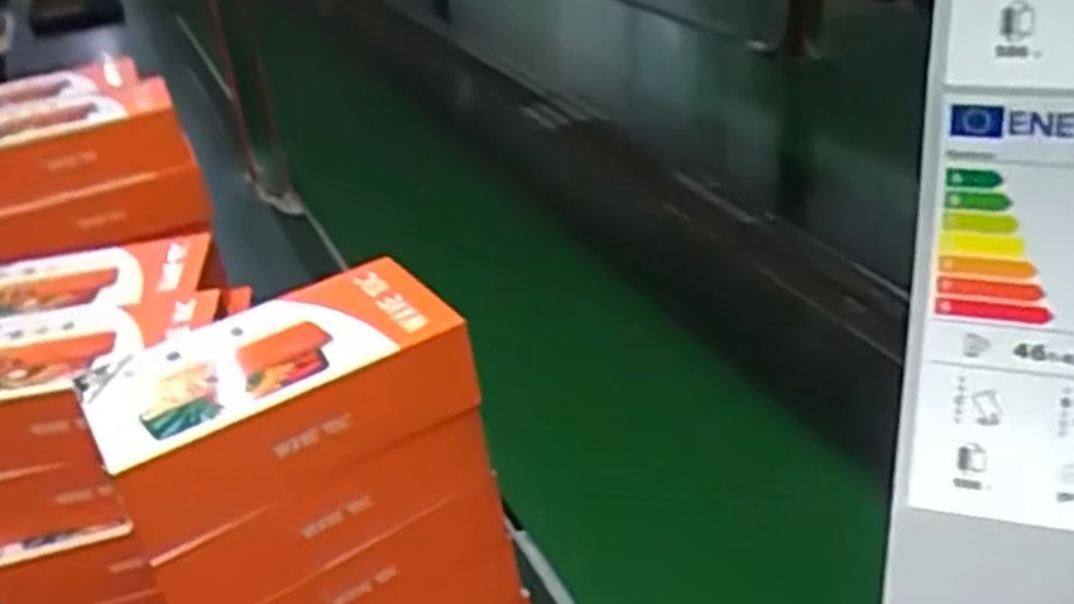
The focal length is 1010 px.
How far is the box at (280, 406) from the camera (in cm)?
53.4
